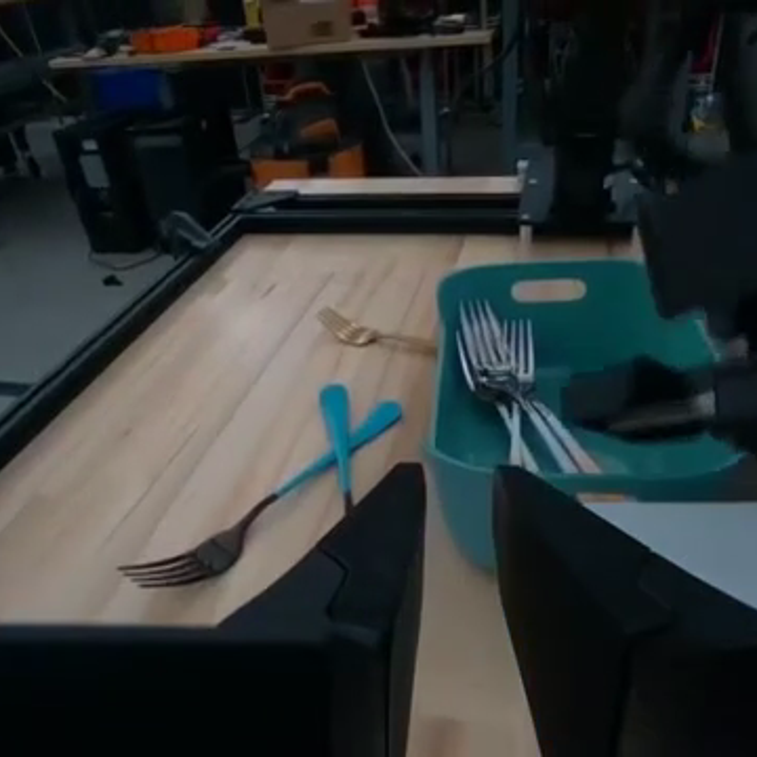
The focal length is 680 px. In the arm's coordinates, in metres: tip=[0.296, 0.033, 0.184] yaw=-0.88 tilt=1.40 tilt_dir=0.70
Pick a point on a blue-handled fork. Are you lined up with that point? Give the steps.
Blue-handled fork: pixel (221, 551)
Going straight down, the gripper lands: below the picture
Gap right in the picture ~ -0.121 m
Gap up in the picture ~ 0.185 m
Picture right, in the arm's axes = (cos(yaw), sin(yaw)) = (cos(-0.88), sin(-0.88)) = (0.637, -0.771)
Picture up, in the arm's axes = (-sin(yaw), cos(yaw)) = (0.771, 0.637)
Move = gap right * picture right + gap up * picture up = -0.121 * (0.637, -0.771) + 0.185 * (0.771, 0.637) = (0.066, 0.211) m
Target = tip + move = (0.296, 0.033) + (0.066, 0.211) = (0.362, 0.244) m
Distance to move = sqrt(0.066**2 + 0.211**2) = 0.221 m
Lined up (within 0.02 m)? 0.221 >= 0.02, so no
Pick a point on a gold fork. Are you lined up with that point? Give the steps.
Gold fork: pixel (362, 331)
Going straight down, the gripper lands: below the picture
Gap right in the picture ~ -0.057 m
Gap up in the picture ~ 0.413 m
Picture right, in the arm's axes = (cos(yaw), sin(yaw)) = (cos(-0.88), sin(-0.88)) = (0.637, -0.771)
Picture up, in the arm's axes = (-sin(yaw), cos(yaw)) = (0.771, 0.637)
Move = gap right * picture right + gap up * picture up = -0.057 * (0.637, -0.771) + 0.413 * (0.771, 0.637) = (0.282, 0.307) m
Target = tip + move = (0.296, 0.033) + (0.282, 0.307) = (0.578, 0.340) m
Distance to move = sqrt(0.282**2 + 0.307**2) = 0.417 m
Lined up (within 0.02 m)? 0.417 >= 0.02, so no
